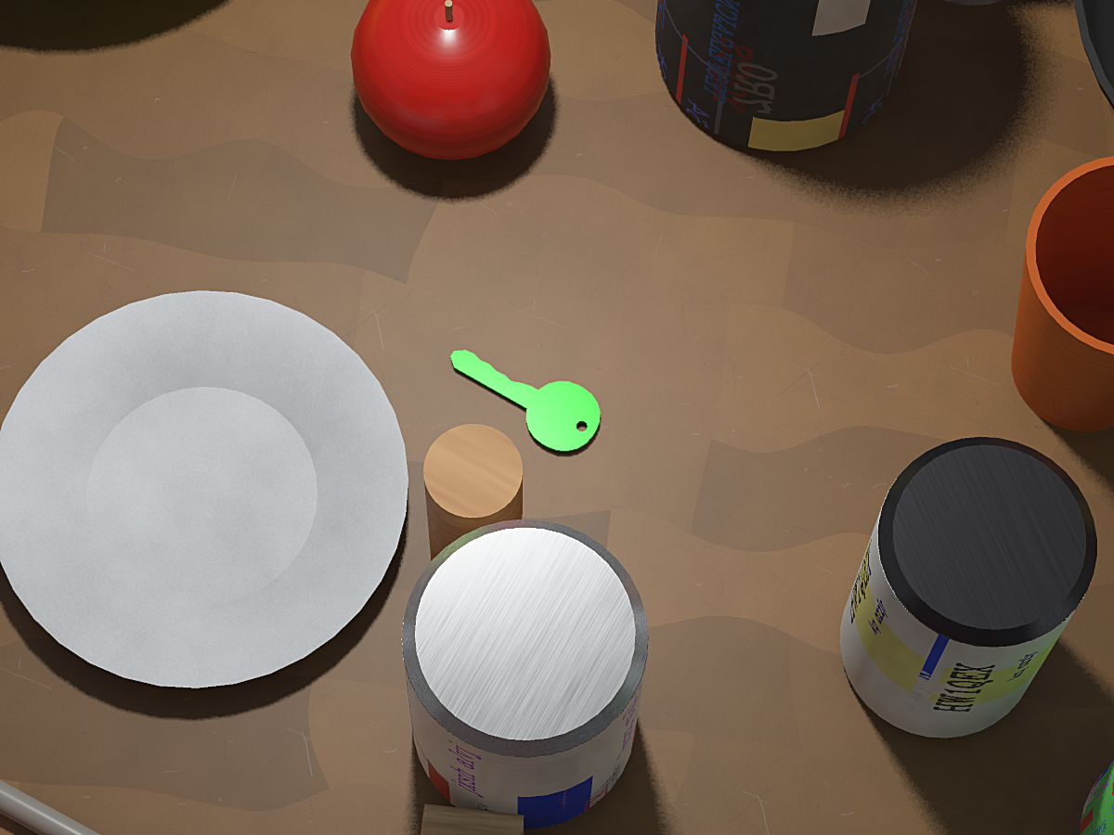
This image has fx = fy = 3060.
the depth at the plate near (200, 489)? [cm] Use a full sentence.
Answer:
The plate near (200, 489) sits 104.0 cm from the camera.
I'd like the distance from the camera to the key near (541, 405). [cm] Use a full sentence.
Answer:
From the viewpoint of this photo, the key near (541, 405) is 105.3 cm away.
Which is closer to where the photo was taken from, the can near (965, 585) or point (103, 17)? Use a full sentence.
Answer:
In the depth comparison of the can near (965, 585) and point (103, 17), the closer one is the can near (965, 585).
